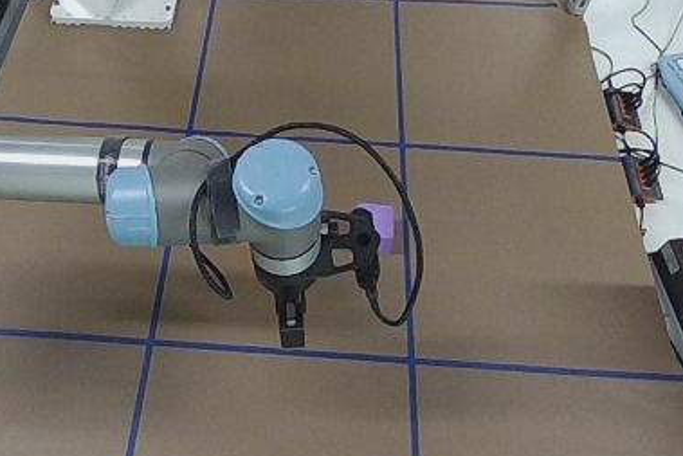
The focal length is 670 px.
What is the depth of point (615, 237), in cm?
112.4
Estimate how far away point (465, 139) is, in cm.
124.1
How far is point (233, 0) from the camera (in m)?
1.454
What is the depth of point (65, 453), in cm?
92.9
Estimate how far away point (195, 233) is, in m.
0.590
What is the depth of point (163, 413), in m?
0.959
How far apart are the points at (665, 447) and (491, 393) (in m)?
0.242
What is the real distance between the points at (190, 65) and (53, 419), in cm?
69.6
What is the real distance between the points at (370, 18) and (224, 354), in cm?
78.0
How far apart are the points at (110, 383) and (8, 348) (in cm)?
17.1
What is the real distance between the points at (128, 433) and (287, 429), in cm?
22.5
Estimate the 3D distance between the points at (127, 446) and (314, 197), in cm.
57.5
